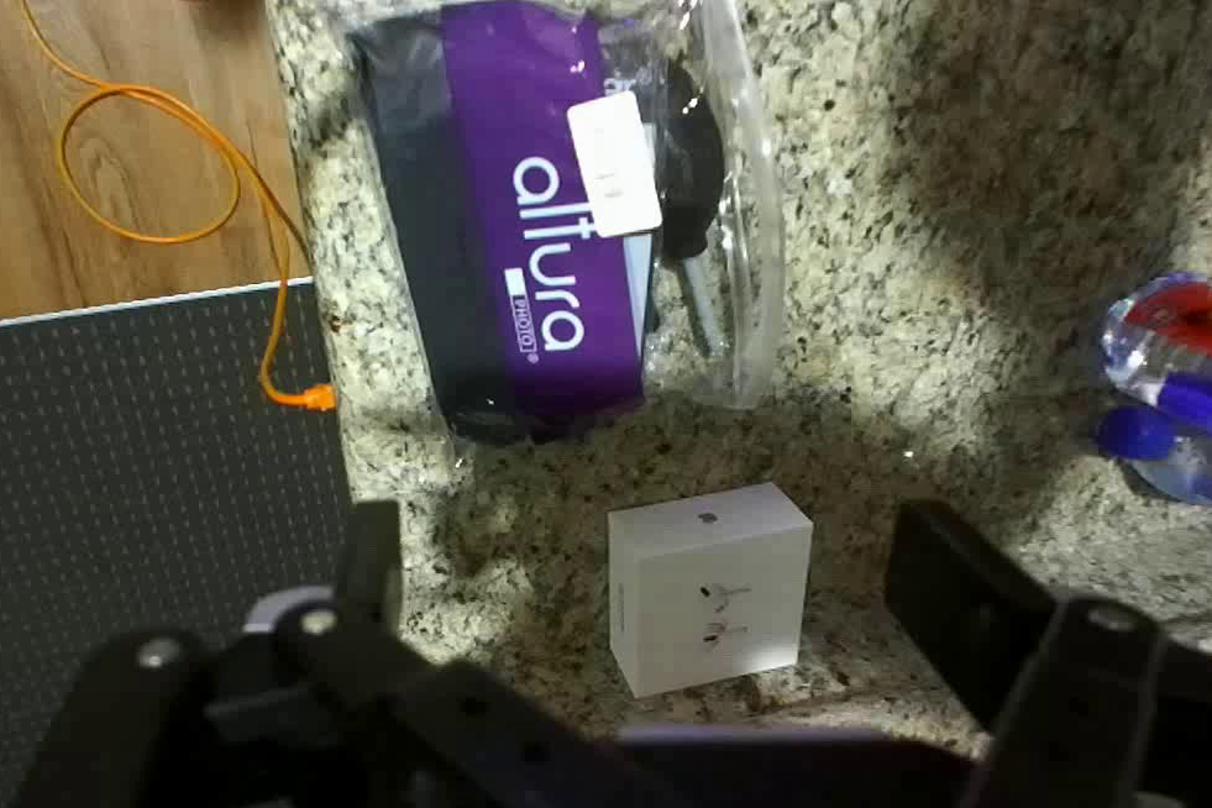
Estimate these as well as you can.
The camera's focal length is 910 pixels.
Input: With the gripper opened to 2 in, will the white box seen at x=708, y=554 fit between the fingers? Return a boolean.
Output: false
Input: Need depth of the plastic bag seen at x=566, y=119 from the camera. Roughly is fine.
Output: 13 in
